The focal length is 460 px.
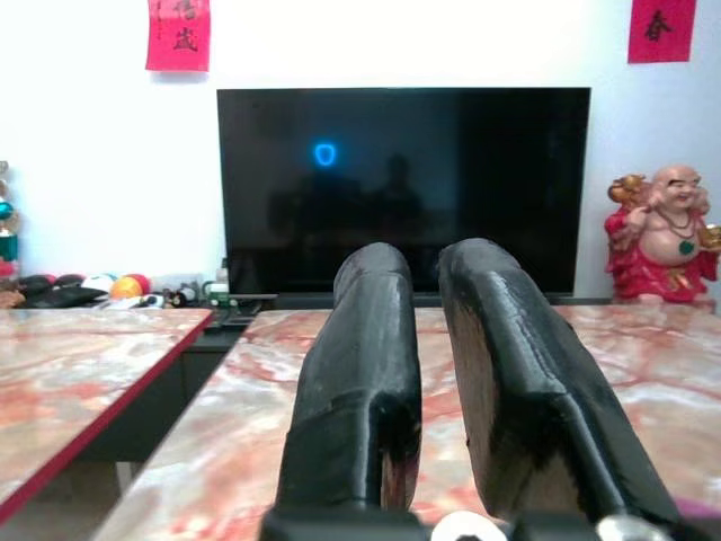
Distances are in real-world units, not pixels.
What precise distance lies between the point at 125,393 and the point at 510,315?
628 millimetres

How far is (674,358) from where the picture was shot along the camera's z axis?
0.657 meters

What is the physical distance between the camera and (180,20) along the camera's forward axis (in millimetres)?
1315

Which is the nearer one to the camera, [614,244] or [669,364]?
[669,364]

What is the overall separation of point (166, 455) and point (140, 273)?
119.1cm

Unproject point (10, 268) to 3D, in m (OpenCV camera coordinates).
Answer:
(-1.066, -0.007, 1.359)

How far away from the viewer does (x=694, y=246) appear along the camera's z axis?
1236mm

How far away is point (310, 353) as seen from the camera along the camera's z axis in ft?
0.241

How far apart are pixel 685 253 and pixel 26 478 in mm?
1456

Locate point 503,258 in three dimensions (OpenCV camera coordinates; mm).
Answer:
(26, -2, 84)

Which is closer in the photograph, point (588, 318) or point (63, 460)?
point (63, 460)

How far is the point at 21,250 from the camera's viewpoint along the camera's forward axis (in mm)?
1460

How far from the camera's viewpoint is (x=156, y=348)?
734 millimetres

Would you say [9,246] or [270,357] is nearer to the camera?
[270,357]

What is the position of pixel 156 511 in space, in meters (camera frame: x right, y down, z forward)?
(-0.168, 0.194, 0.366)

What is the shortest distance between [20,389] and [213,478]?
14.45 inches

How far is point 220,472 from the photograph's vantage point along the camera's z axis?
0.414 metres

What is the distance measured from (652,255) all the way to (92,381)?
1.352 meters

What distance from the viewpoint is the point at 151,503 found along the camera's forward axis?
1.230ft

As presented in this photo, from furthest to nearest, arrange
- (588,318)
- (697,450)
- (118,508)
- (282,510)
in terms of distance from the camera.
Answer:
(588,318), (697,450), (118,508), (282,510)

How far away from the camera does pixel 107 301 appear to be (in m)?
1.295

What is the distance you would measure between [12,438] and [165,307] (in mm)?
914

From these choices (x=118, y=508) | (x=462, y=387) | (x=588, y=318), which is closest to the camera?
(x=462, y=387)
